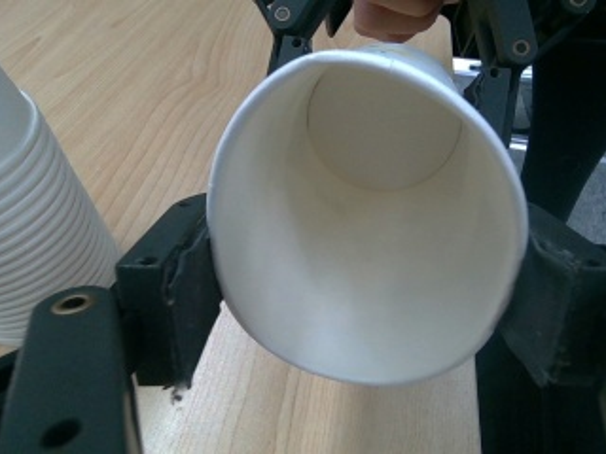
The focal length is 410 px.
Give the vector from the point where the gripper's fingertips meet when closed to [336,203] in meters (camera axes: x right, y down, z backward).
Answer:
(-0.005, -0.016, -0.027)

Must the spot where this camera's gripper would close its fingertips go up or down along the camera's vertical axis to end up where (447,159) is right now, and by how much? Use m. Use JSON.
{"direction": "up", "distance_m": 0.029}

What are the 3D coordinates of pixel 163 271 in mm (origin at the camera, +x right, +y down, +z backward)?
(-25, 8, -75)

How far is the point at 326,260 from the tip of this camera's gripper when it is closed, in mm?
11

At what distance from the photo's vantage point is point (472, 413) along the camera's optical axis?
0.185 meters

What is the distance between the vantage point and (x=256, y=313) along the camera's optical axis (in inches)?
3.81

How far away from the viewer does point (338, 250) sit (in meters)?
0.123

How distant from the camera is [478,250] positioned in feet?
0.307

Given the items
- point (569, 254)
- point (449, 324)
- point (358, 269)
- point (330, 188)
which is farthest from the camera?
point (330, 188)

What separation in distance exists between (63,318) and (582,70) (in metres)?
0.385

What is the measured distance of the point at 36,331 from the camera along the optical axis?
0.066m

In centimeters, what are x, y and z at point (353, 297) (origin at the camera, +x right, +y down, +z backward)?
(1.3, 1.9, -10.8)

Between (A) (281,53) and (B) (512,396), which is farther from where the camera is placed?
(B) (512,396)

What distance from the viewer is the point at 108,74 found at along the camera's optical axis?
0.354 metres

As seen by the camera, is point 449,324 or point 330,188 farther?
point 330,188

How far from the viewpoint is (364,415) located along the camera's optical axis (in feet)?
0.607

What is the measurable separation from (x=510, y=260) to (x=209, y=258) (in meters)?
0.064

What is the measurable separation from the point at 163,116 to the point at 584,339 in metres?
0.313

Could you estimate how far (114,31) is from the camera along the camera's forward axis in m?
0.403

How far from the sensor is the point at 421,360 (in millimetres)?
91

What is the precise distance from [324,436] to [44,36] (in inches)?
16.64

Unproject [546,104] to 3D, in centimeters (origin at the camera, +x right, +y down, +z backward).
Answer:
(21.7, -10.9, -35.2)

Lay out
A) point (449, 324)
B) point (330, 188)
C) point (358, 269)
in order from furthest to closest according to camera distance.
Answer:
point (330, 188) > point (358, 269) > point (449, 324)

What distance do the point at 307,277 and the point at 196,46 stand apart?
34.6cm

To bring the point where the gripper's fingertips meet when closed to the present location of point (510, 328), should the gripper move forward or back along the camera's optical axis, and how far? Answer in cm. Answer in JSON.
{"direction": "back", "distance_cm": 2.6}

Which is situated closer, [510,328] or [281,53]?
[510,328]

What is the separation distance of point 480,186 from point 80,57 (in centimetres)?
38.8
